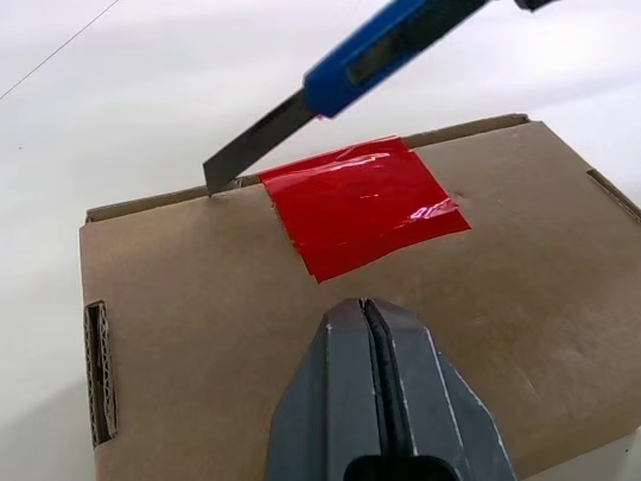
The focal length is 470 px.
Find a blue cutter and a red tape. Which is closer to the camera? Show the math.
Blue cutter: at (397, 40), depth ~ 10.3 cm
Red tape: at (361, 202), depth ~ 13.6 cm
Compare the depths: 10.3 < 13.6
Closer to the camera: blue cutter
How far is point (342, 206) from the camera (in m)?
0.135
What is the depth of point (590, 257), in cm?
12.3
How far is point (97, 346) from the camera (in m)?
0.107
